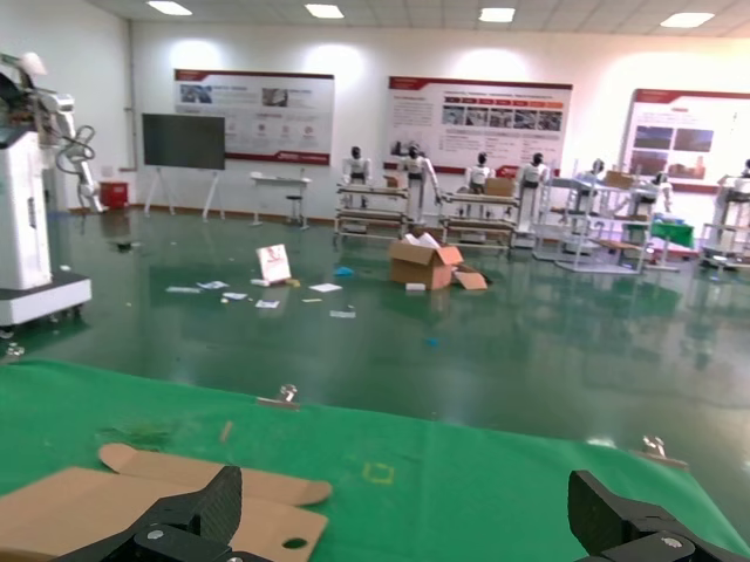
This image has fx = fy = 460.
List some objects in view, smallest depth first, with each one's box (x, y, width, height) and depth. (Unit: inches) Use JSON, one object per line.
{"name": "open brown cardboard box", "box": [0, 444, 332, 118], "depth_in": 18.1}
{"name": "white humanoid robot", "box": [0, 54, 102, 283], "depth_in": 106.5}
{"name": "open brown cardboard box", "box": [389, 241, 74, 48], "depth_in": 178.3}
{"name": "metal rack", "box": [555, 184, 97, 91], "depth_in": 252.6}
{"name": "red and white poster", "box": [622, 89, 128, 103], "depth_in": 259.3}
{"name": "metal rack", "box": [438, 193, 81, 58], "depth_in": 268.9}
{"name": "white humanoid robot", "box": [516, 153, 32, 82], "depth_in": 273.4}
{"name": "open brown cardboard box", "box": [485, 178, 31, 19], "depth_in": 273.6}
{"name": "metal rack", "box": [334, 184, 75, 61], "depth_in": 289.5}
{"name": "red and white poster", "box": [384, 77, 189, 99], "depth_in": 297.5}
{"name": "black display screen", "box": [143, 114, 82, 56], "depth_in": 304.1}
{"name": "red and white poster", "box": [175, 69, 159, 96], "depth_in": 305.5}
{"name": "red box", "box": [100, 181, 29, 27], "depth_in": 308.5}
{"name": "white small table", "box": [250, 172, 62, 57], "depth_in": 312.0}

